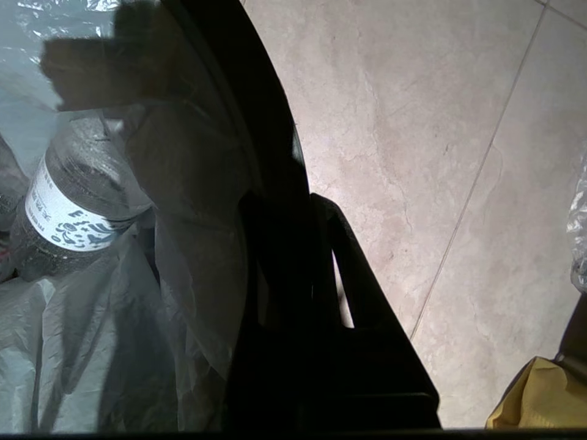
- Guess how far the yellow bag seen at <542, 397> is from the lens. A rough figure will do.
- Estimated at 49 centimetres.
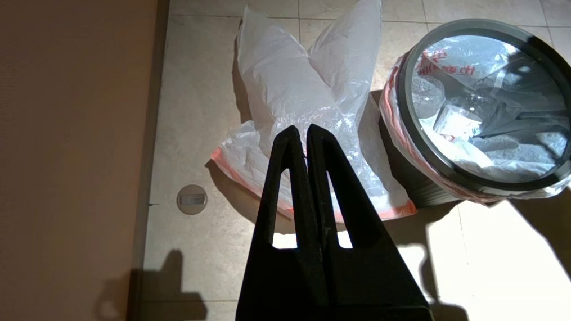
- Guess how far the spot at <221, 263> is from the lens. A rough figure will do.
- Estimated at 72 centimetres.
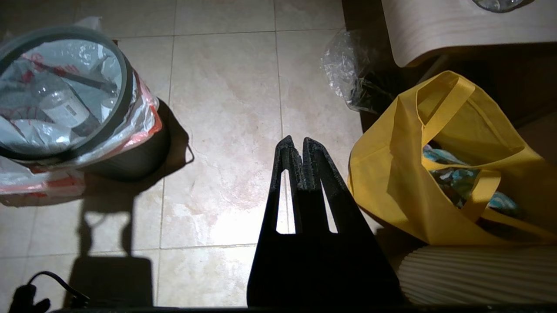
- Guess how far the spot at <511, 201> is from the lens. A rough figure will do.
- Estimated at 50 centimetres.
